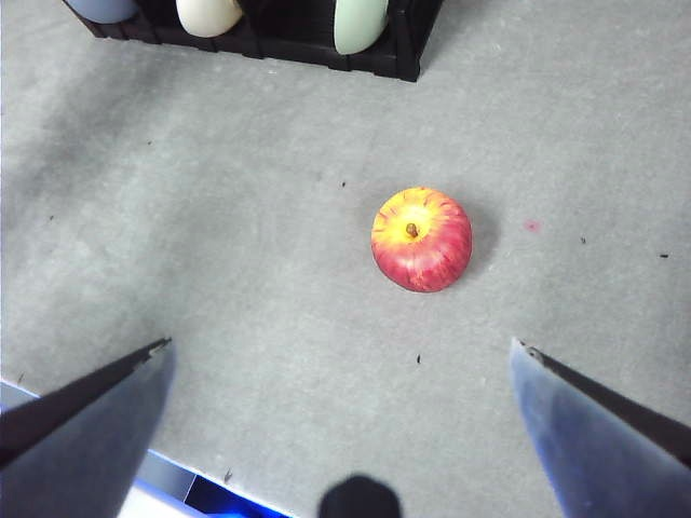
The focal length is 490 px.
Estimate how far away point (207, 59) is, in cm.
51.8
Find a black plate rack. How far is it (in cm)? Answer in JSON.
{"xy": [282, 29], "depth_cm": 49.2}
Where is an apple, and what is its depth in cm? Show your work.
Location: (421, 229)
Endpoints: (421, 187), (421, 290)
Size in pixels = 290 - 187 = 103 px
True size ≈ 7.2 cm
Distance = focal length · true size / size in pixels = 490 · 7.2 / 103 = 34.3 cm
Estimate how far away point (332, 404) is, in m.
0.359
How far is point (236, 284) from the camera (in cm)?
41.2
